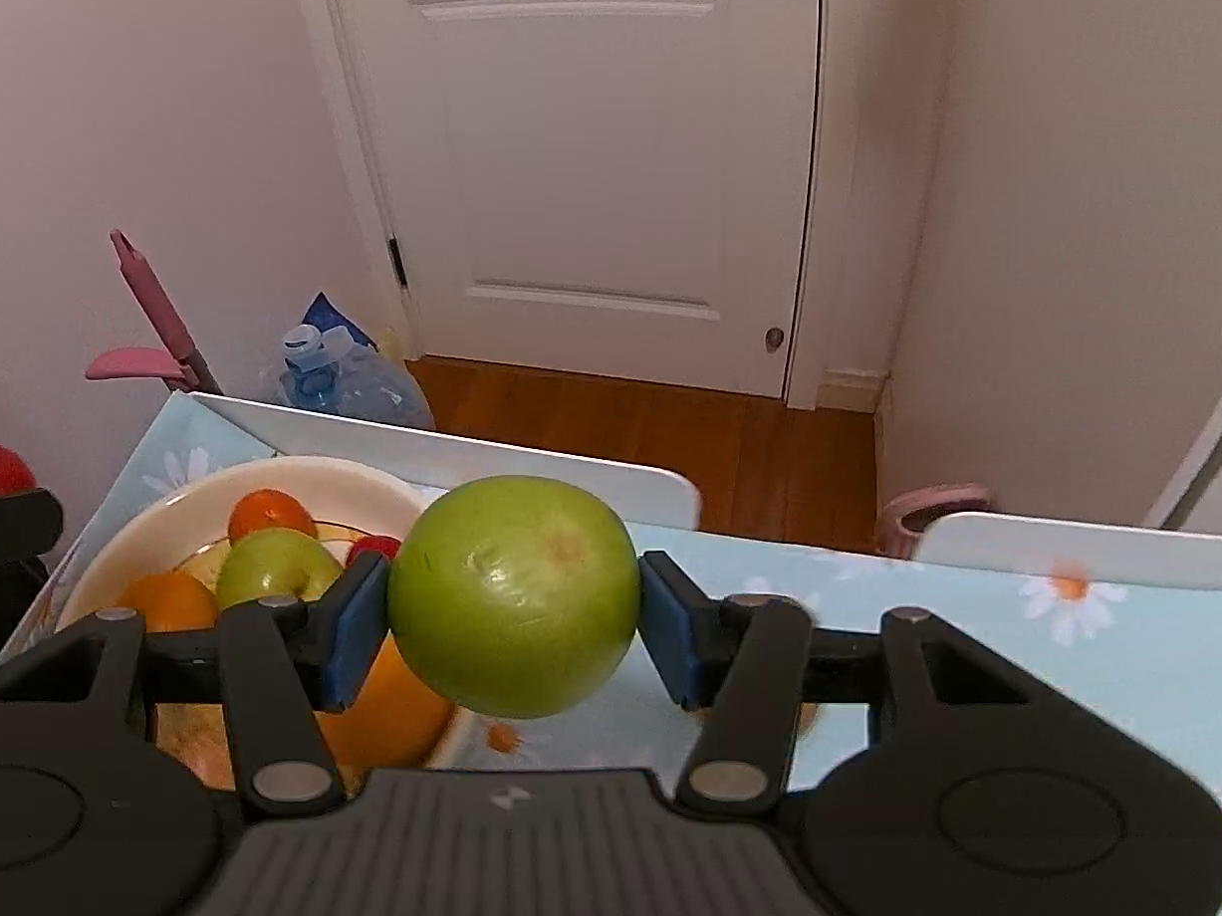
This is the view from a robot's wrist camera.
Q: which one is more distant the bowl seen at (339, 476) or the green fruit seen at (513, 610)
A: The bowl.
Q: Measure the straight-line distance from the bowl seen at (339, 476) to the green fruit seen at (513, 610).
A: 9 inches.
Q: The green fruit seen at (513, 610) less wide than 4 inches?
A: Yes.
